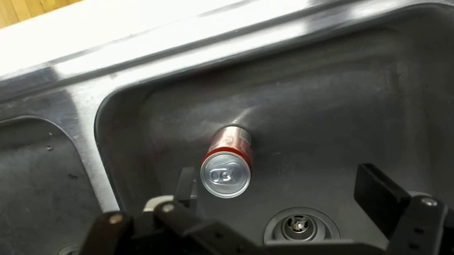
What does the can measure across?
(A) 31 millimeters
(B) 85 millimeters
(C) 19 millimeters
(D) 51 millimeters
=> D
